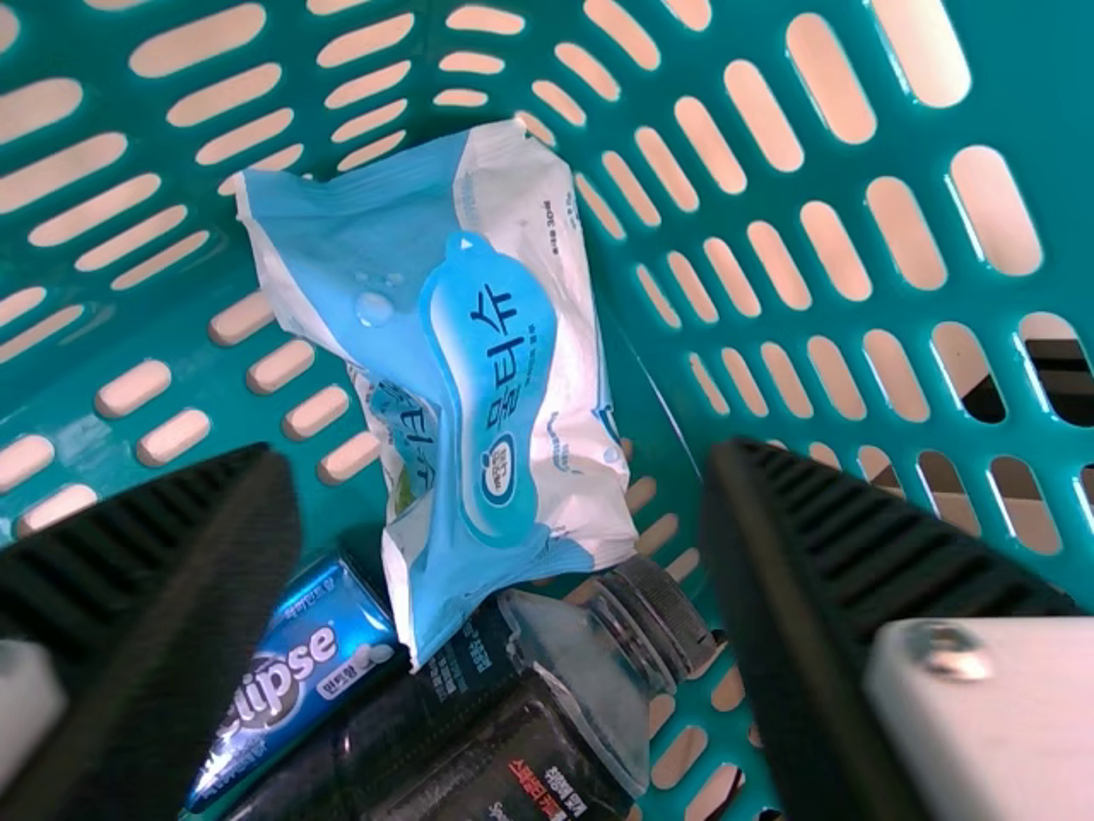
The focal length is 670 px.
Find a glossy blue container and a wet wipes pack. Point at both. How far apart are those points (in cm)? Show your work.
Glossy blue container: at (298, 676), depth ≈ 18.9 cm
Wet wipes pack: at (470, 368), depth ≈ 17.2 cm
Gap in the image plane ≈ 10.1 cm
Depth gap = 18.9 − 17.2 = 1.7 cm
Distance = √(gap in the image plane² + depth gap²) = √(10.1² + 1.7²) = 10.2 cm
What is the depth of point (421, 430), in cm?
18.1
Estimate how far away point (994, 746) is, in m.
0.06
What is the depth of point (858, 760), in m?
0.06
